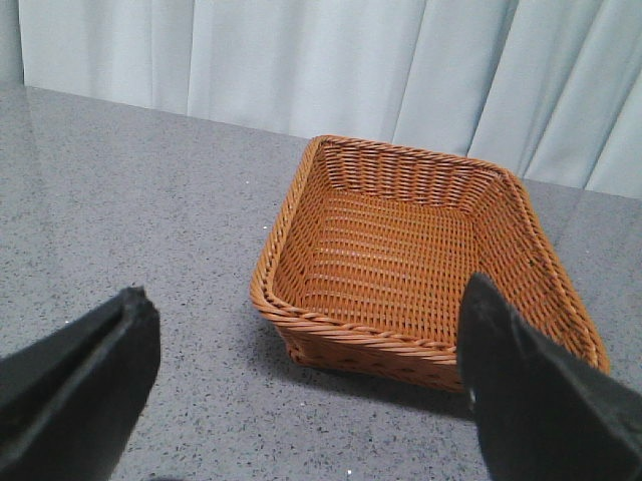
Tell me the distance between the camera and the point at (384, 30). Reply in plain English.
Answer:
The z-distance from the camera to the point at (384, 30) is 666 mm.
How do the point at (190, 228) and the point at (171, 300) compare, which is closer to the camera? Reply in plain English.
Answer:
Of the two, the point at (190, 228) and the point at (171, 300), the one nearest the camera is the point at (171, 300).
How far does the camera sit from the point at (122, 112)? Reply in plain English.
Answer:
Relative to the camera, the point at (122, 112) sits at a depth of 734 mm.
